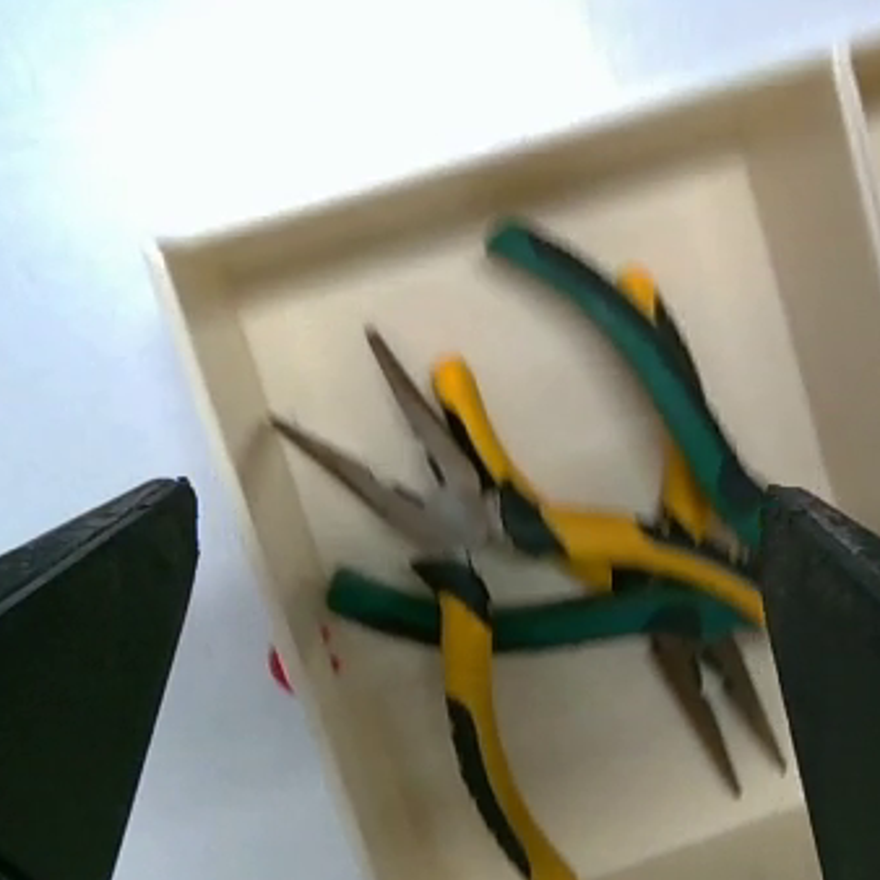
[request] How much farther forward along the gripper's pointing direction is the tray at pixel (x=490, y=160) than the fingertips?
A: 4.5 in B: 9.5 in C: 2.2 in
[reply] A: 4.5 in
[request] Is my end effector aligned on the tray at pixel (x=490, y=160) inside 2 in?
A: Yes B: No
[reply] A: Yes
